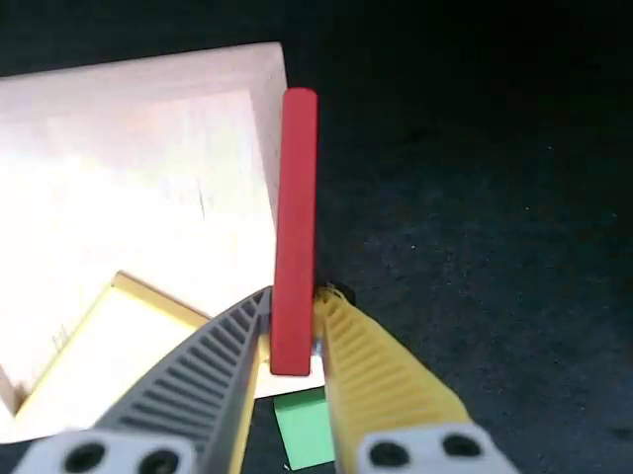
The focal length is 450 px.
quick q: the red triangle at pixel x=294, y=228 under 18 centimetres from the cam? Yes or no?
Yes
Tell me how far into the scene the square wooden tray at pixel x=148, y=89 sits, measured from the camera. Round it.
0.12 metres
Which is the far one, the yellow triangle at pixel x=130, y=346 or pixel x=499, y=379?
Pixel x=499, y=379
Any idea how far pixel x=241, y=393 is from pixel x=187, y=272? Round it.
0.06 metres
